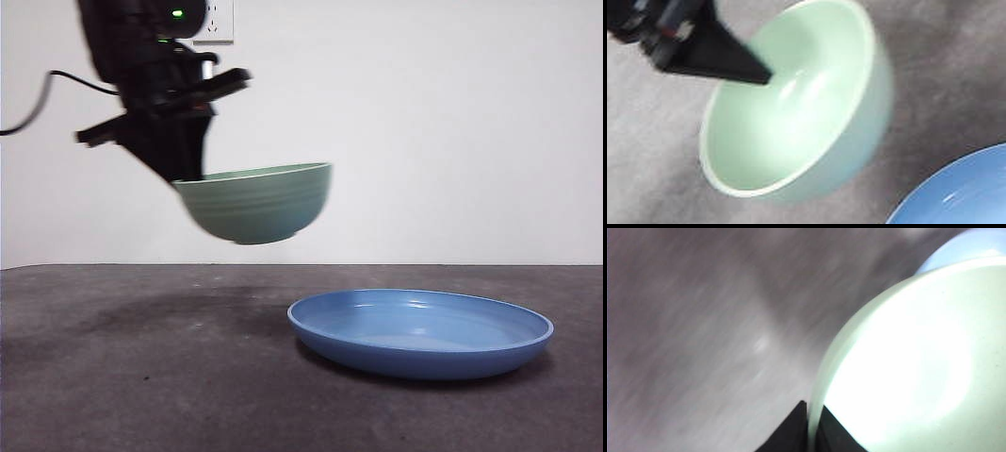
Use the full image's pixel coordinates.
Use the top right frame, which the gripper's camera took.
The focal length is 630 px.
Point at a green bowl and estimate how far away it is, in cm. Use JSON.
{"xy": [797, 108], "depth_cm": 44.2}
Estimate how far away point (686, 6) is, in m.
0.38
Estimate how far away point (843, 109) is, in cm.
42.1
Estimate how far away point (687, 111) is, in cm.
65.4
